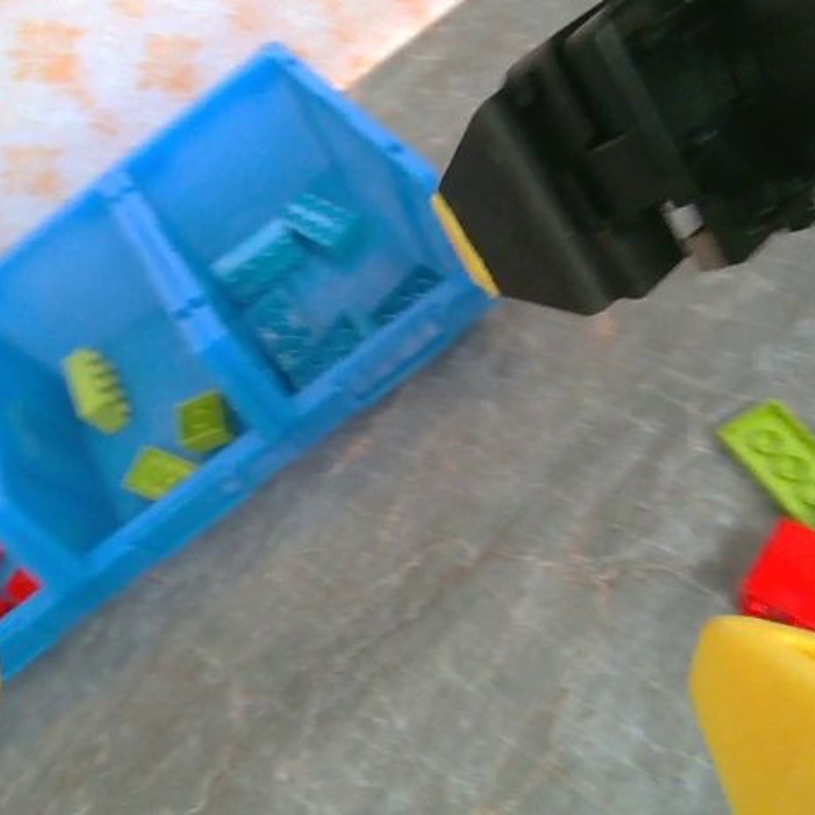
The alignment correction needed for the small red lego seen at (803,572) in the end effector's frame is 19.4 cm right and 12.5 cm down.
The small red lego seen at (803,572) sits 28.3 cm from the gripper's fingertips.
